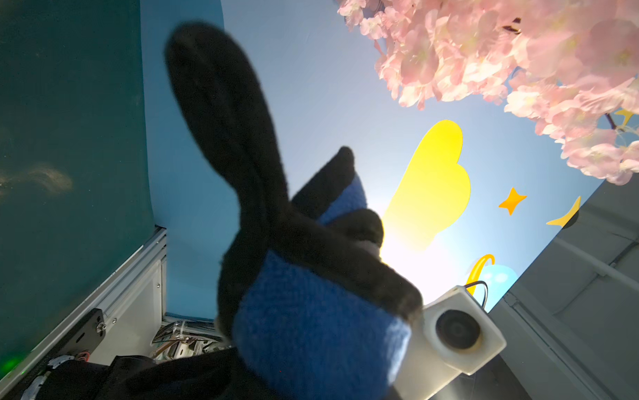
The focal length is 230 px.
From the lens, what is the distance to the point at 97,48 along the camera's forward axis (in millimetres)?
281

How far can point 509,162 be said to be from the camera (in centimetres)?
49.3

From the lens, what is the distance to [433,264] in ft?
1.953

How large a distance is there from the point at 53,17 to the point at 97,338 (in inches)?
16.65

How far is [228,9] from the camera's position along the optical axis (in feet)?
1.157

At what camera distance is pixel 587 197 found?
0.538m

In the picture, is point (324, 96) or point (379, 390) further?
point (324, 96)

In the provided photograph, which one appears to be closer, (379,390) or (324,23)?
(379,390)

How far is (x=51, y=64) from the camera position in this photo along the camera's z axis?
0.232 m

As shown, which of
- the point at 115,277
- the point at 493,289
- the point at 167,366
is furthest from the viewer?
the point at 493,289

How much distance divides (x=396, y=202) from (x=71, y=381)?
0.590 metres

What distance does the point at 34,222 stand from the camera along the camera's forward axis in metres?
0.238

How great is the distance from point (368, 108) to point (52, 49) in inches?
15.92

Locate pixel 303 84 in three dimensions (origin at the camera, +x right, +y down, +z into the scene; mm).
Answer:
(-28, -179, 402)

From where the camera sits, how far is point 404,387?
138 mm

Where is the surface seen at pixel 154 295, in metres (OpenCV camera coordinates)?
(-0.404, 0.219, 0.543)

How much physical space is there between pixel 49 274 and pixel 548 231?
0.921m
